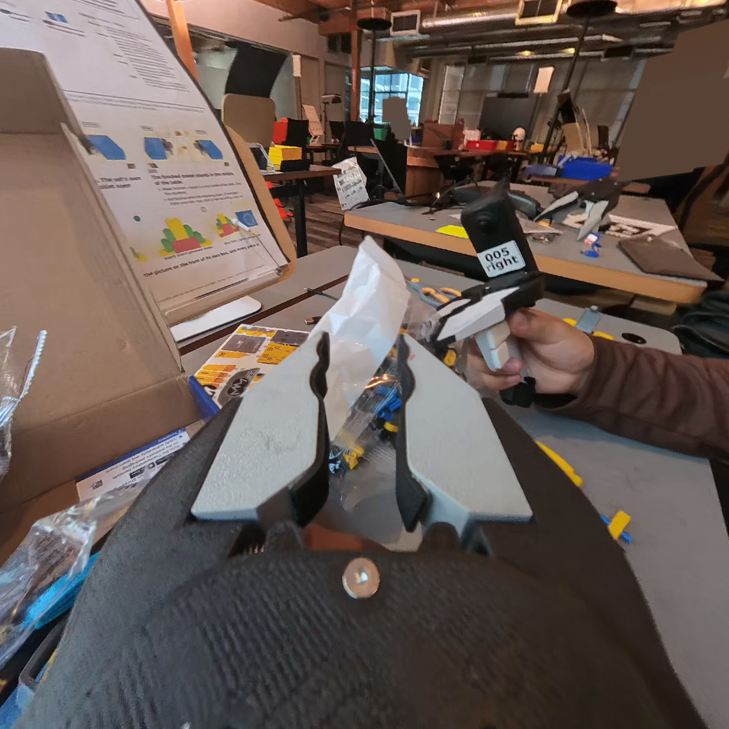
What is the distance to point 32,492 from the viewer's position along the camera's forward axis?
0.812 feet

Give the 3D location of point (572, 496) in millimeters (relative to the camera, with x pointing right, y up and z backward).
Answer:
(45, -29, -66)

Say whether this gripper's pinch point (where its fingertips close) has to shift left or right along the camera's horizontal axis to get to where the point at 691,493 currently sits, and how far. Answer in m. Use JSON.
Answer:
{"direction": "right", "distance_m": 0.304}

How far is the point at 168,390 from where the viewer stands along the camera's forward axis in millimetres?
293

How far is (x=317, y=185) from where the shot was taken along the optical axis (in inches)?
83.25

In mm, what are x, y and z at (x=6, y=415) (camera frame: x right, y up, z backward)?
(-239, -34, -204)

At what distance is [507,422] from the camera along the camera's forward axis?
0.085 m

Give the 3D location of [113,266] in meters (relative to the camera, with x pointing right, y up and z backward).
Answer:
(-0.224, 0.088, -0.273)

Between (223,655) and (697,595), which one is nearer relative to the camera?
(223,655)

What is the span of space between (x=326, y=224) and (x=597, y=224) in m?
3.407

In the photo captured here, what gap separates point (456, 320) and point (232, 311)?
16.30 inches

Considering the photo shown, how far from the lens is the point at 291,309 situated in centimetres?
54.3

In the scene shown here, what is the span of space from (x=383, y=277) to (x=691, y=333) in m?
1.103

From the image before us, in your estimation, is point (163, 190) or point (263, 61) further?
point (263, 61)

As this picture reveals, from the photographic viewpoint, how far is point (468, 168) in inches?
170.11

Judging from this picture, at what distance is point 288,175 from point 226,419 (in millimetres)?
2097

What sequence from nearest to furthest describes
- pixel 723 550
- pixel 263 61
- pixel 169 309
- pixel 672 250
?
pixel 723 550, pixel 169 309, pixel 672 250, pixel 263 61

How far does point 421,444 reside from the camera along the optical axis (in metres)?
0.078

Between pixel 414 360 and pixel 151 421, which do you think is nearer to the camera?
pixel 414 360

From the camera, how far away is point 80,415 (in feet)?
0.838

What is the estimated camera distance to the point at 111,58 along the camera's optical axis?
365mm

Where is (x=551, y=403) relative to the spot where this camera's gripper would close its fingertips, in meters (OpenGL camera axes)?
(0.214, -0.059, -0.199)

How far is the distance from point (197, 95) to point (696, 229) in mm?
4034

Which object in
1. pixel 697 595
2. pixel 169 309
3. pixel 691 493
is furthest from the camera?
pixel 169 309

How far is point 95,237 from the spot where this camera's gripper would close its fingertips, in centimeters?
27.8

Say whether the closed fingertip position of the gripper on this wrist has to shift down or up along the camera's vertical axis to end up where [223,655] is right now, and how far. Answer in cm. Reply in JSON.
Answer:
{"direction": "down", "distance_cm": 5.5}

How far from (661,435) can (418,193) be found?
393.9 cm
